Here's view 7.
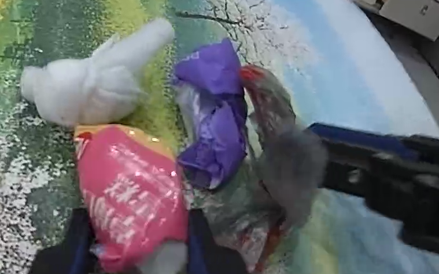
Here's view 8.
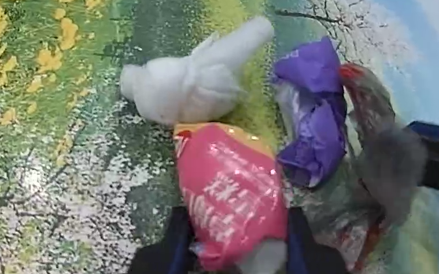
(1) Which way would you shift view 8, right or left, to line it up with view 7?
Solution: Left.
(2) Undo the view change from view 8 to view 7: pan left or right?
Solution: Left.
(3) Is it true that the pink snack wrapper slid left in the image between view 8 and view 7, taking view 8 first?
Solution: Yes.
